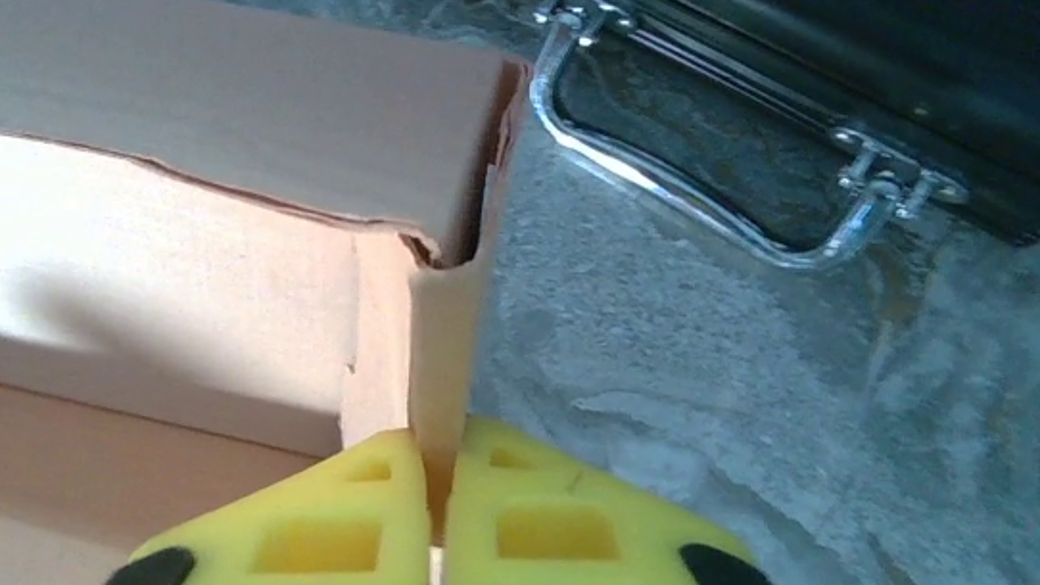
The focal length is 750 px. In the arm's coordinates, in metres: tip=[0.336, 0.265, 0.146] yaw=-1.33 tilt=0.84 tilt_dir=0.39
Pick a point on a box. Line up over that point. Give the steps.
Box: at (142, 234)
Going straight down, the gripper lands at: (507, 476)
Offset right in the picture ~ -0.048 m
Offset up in the picture ~ 0.035 m
Picture right, in the arm's axes = (cos(yaw), sin(yaw)) = (cos(-1.33), sin(-1.33)) = (0.238, -0.971)
Picture up, in the arm's axes = (-sin(yaw), cos(yaw)) = (0.971, 0.238)
Move = offset right * picture right + offset up * picture up = -0.048 * (0.238, -0.971) + 0.035 * (0.971, 0.238) = (0.023, 0.055) m
New position = tip + move = (0.336, 0.265) + (0.023, 0.055) = (0.359, 0.320) m
Distance to move = sqrt(0.023**2 + 0.055**2) = 0.060 m
Already lined up (within 0.02 m)? 0.060 >= 0.02, so no
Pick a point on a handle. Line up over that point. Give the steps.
Handle: at (879, 200)
Going straight down, the gripper lands at: (507, 476)
Offset right in the picture ~ 0.100 m
Offset up in the picture ~ 0.064 m
Picture right, in the arm's axes = (cos(yaw), sin(yaw)) = (cos(-1.33), sin(-1.33)) = (0.238, -0.971)
Picture up, in the arm's axes = (-sin(yaw), cos(yaw)) = (0.971, 0.238)
Move = offset right * picture right + offset up * picture up = 0.100 * (0.238, -0.971) + 0.064 * (0.971, 0.238) = (0.086, -0.082) m
New position = tip + move = (0.336, 0.265) + (0.086, -0.082) = (0.422, 0.183) m
Distance to move = sqrt(0.086**2 + (-0.082)**2) = 0.119 m
Already lined up (within 0.02 m)? 0.119 >= 0.02, so no
